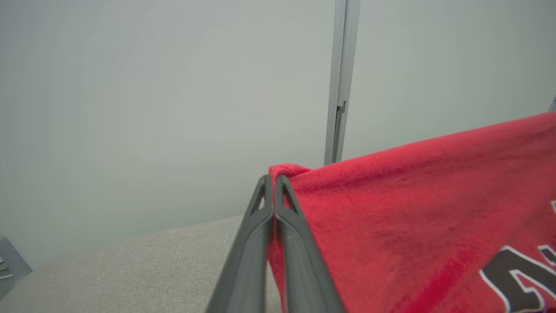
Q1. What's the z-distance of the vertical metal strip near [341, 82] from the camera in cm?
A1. Estimated at 60.6 cm.

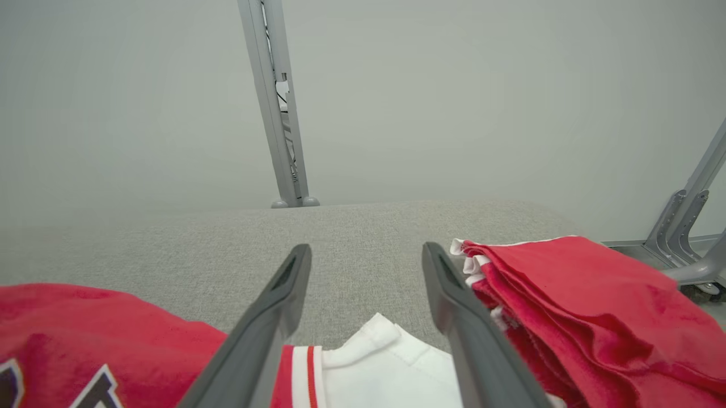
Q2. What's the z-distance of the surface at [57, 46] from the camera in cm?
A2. Estimated at 47.2 cm.

